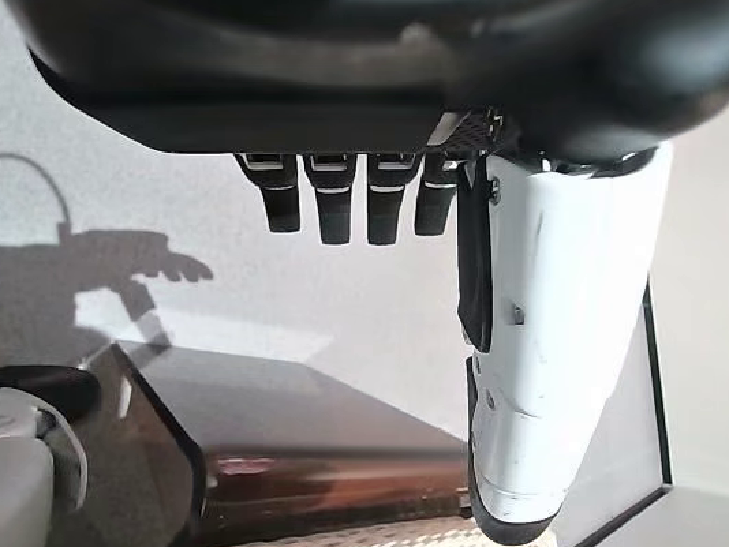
Q: distance between the surface at (x=279, y=544) and the surface at (x=669, y=407) in cm? Digits only.

158.0

Taking depth into account, what's the distance between the surface at (x=441, y=385) and the surface at (x=100, y=429) in cm? Digits only.

59.3

For this image, is the camera closer to the surface at (x=669, y=407) or not, when compared with the surface at (x=81, y=208)? Answer yes or no.

no

Could you estimate how far the surface at (x=284, y=308) is from the camera in cm? Digits only.

68.1

farther from camera: the surface at (x=441, y=385) than the surface at (x=81, y=386)? Answer yes or no.

yes

Tell me how far it is between the surface at (x=284, y=308) and the surface at (x=81, y=386). I need it in cm. Digits only.

27.8

Quick one: depth of the surface at (x=100, y=429) in cm? Digits only.

51.7

From this vantage point, how far off is the surface at (x=279, y=544) in cm? Digits only.

25.7

